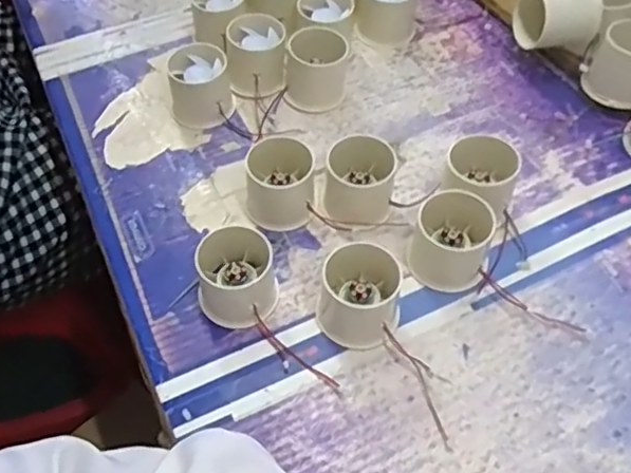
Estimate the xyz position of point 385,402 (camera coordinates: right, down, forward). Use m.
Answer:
(0.045, 0.107, 0.412)

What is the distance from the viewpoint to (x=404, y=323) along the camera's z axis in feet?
1.456

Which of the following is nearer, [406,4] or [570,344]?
[570,344]

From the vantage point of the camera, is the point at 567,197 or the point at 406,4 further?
the point at 406,4

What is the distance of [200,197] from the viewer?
1.644 feet

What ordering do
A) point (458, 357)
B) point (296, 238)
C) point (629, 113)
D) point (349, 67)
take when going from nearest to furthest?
point (458, 357) → point (296, 238) → point (629, 113) → point (349, 67)

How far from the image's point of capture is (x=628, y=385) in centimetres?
42.0

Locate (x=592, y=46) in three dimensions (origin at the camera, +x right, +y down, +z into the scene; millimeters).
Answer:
(236, -162, 558)

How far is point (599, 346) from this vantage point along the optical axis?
43.3cm

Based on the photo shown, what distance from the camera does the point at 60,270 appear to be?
0.701 meters

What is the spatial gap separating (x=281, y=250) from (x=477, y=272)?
0.466ft

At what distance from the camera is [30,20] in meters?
0.633

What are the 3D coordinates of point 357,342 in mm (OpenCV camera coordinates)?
(28, 72, 432)

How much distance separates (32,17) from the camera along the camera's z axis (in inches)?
24.95

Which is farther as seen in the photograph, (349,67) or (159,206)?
(349,67)

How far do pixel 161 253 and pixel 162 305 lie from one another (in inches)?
1.78

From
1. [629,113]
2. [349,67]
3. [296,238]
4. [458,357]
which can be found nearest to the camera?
[458,357]

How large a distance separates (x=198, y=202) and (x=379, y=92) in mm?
200

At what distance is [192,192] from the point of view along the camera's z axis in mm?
505

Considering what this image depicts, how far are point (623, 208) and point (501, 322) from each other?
0.446 feet

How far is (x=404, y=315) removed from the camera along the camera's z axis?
44.6cm

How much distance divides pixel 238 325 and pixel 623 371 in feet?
0.834

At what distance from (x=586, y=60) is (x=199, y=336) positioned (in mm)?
404
